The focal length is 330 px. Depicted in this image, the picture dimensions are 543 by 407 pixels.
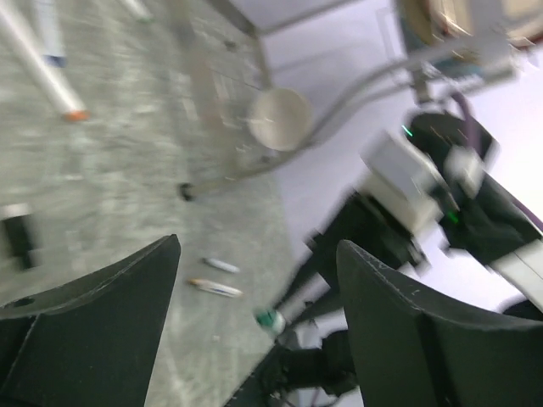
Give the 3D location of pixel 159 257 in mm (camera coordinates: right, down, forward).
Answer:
(-41, 19, 124)

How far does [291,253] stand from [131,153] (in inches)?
20.96

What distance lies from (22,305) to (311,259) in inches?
8.36

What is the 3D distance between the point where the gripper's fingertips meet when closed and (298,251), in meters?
0.708

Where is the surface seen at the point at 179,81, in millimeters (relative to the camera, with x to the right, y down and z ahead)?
(-129, -175, 467)

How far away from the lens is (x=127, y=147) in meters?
0.330

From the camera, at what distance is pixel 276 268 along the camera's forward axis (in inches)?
26.17

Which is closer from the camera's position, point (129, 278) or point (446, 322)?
point (446, 322)

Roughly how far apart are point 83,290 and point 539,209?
0.875 metres

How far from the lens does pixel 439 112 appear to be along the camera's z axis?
0.284 metres

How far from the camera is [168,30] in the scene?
1.547 ft

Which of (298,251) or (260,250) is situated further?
(298,251)

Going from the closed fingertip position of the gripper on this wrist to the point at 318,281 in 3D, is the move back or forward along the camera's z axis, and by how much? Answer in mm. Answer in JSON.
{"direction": "forward", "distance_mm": 114}

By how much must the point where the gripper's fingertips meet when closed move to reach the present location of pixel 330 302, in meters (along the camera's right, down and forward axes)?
(0.052, 0.057, 0.107)

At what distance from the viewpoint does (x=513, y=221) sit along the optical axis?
29.6 centimetres

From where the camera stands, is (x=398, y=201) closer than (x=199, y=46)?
Yes

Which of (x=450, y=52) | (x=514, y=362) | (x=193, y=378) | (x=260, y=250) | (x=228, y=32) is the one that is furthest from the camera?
(x=228, y=32)

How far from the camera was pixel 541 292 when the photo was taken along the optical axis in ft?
1.152

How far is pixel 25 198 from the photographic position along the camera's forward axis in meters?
0.219

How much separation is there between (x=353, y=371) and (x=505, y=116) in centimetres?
63.3

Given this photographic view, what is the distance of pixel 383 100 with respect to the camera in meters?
0.785

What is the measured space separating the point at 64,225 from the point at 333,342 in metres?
0.425

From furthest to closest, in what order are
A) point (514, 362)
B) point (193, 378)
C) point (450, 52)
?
point (193, 378) → point (450, 52) → point (514, 362)

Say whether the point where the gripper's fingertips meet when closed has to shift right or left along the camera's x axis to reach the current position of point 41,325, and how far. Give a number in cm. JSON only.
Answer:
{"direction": "left", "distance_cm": 3.7}

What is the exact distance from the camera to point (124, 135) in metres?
0.329

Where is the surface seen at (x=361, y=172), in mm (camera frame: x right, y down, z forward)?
(220, -80, 800)
